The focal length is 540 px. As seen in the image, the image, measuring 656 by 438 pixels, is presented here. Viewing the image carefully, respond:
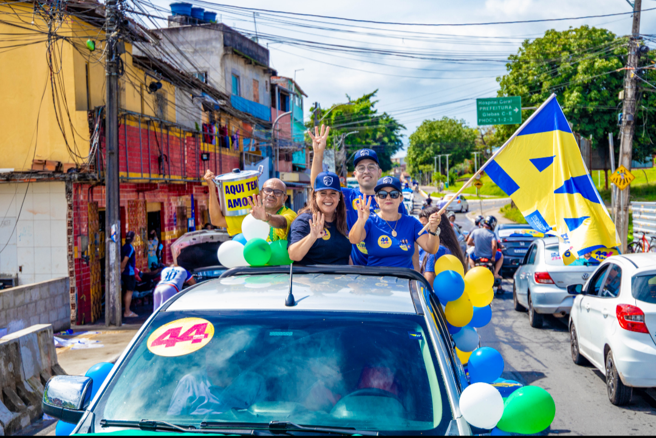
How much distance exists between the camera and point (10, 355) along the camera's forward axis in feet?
20.1

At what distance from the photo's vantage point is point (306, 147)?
3738 centimetres

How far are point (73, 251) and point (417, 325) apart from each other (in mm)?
11674

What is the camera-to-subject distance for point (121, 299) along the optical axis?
12852 millimetres

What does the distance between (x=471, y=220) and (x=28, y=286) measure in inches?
1360

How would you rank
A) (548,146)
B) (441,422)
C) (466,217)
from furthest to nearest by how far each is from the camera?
(466,217), (548,146), (441,422)

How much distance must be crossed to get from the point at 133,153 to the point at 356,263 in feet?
39.6

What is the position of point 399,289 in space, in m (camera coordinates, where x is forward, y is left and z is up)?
(2.99, -0.40, -0.39)

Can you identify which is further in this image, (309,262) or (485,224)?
(485,224)

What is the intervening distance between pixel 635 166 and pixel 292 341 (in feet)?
191

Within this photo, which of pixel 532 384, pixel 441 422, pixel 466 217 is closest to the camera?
pixel 441 422

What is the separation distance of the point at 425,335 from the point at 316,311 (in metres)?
0.54

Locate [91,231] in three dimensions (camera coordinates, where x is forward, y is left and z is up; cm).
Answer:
(1308, 570, -31)

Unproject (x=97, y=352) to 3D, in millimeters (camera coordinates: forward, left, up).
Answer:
(9195, 3907, -2255)

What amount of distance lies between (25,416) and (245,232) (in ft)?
11.2

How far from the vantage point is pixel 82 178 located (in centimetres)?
1236

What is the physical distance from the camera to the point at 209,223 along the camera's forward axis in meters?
19.8

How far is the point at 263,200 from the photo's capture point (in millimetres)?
5141

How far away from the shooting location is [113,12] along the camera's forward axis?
11.2 metres

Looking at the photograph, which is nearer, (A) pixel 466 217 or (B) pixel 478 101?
(B) pixel 478 101

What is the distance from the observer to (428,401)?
2.42m

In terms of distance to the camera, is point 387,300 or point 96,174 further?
point 96,174

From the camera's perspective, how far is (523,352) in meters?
8.07
